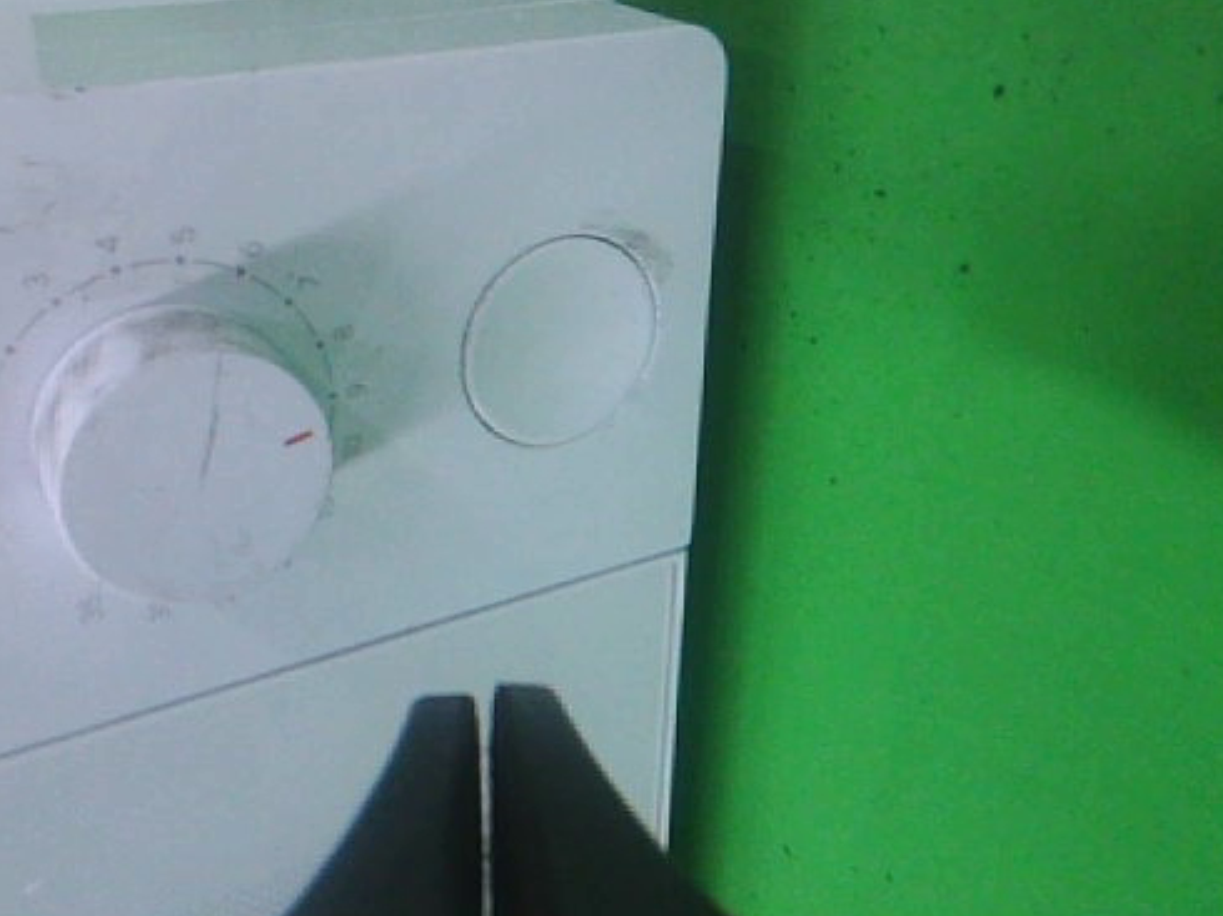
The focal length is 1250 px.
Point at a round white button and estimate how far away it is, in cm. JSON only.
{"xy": [557, 335], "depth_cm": 19.2}
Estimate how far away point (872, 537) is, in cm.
20.1
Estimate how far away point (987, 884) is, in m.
0.189
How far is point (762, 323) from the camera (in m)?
0.218
